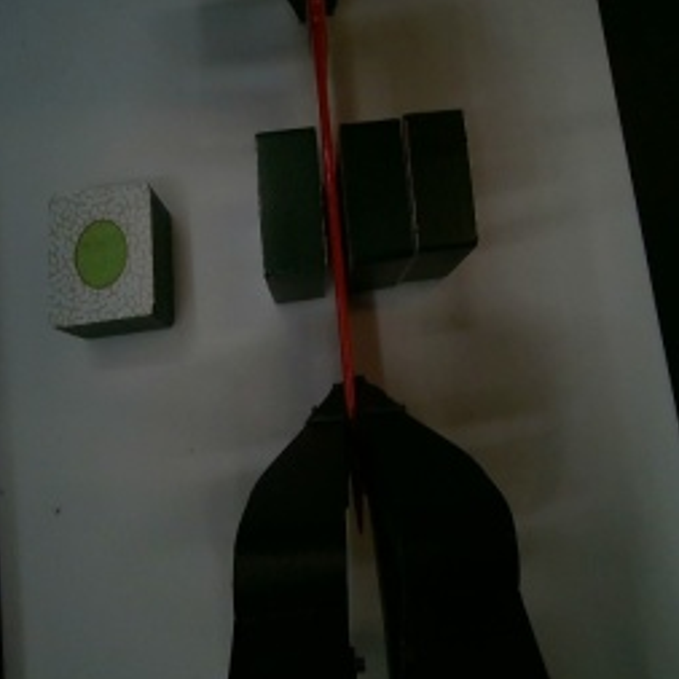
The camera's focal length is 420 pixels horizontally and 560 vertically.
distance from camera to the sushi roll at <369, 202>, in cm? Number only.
12.4
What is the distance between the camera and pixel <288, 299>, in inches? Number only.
5.8
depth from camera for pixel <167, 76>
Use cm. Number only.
15.6
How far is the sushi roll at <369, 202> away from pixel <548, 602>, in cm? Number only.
13.0
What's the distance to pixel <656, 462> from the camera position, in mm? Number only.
158
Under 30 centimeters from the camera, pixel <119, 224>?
yes
